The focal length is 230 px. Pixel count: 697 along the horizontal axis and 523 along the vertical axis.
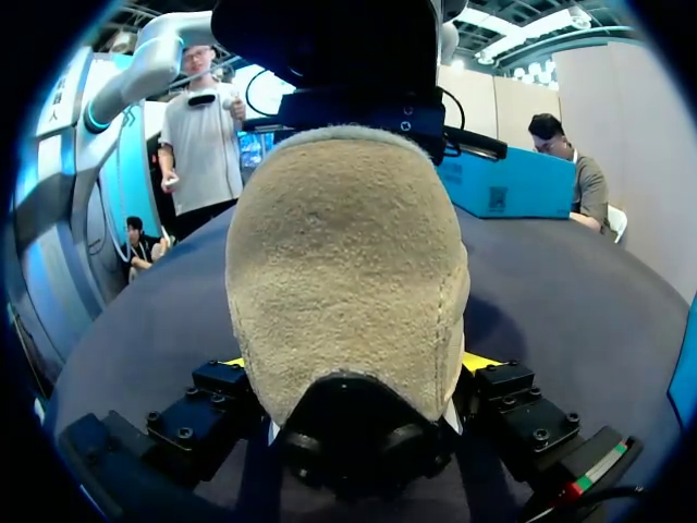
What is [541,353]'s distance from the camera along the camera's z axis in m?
0.117

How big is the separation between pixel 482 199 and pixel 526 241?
11.9 centimetres

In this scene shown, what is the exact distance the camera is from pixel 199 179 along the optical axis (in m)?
0.815

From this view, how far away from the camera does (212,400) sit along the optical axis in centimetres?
5.4

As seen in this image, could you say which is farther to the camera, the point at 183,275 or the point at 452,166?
the point at 452,166

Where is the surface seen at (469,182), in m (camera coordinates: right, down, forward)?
(0.204, -0.165, 0.388)

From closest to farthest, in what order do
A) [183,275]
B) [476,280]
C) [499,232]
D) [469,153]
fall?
[469,153], [476,280], [183,275], [499,232]

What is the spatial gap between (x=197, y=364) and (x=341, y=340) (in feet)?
0.498

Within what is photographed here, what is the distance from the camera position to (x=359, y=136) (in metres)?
0.053

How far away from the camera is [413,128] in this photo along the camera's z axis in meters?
0.084

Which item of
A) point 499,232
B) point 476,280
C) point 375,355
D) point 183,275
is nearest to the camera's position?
point 375,355

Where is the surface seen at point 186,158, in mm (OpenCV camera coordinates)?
(-813, -502, 729)

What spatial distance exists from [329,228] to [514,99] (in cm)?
297.6

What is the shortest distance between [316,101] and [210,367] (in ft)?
0.400

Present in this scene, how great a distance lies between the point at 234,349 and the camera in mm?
146

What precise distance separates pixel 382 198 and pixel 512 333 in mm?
151

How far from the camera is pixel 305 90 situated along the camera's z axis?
0.082m

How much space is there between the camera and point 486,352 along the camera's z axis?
0.130m

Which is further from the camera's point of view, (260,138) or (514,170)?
(260,138)

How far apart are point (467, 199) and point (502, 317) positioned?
319 mm

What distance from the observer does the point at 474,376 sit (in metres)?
0.073

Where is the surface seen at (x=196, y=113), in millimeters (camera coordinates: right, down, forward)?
(-800, -737, 686)

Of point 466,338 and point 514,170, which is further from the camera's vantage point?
point 514,170
